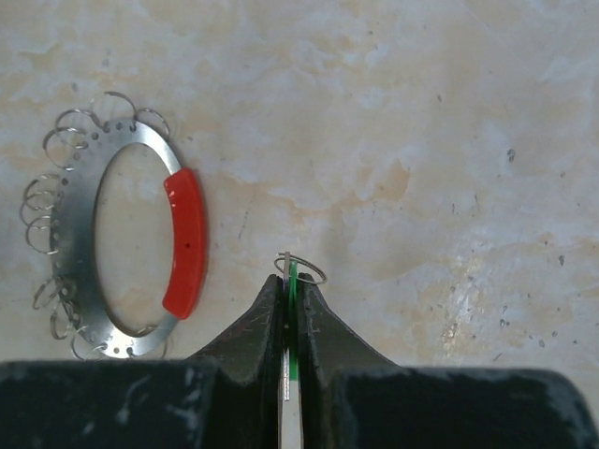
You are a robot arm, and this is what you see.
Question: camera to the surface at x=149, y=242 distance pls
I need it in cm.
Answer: 23.1 cm, roughly.

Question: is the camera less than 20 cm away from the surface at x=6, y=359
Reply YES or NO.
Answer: NO

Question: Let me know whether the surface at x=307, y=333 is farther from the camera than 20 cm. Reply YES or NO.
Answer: NO

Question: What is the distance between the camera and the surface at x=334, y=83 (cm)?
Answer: Around 20.9 cm.

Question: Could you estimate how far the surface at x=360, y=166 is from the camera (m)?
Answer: 0.208 m or so.

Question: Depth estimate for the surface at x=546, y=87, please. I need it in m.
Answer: 0.192 m or so.

